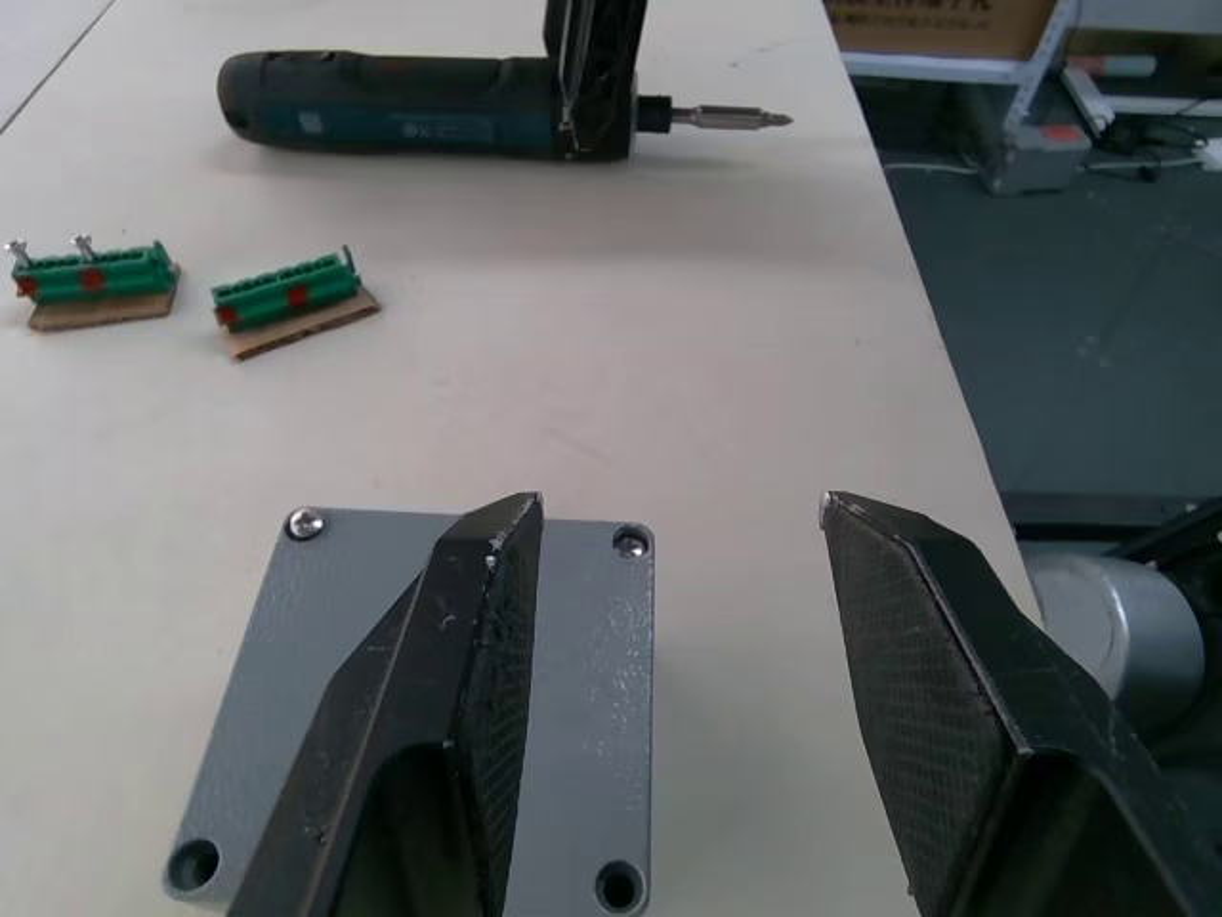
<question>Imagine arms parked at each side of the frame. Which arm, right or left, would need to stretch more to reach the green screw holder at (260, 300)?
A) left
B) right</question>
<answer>B</answer>
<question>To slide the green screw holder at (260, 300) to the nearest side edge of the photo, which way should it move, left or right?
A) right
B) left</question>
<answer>B</answer>
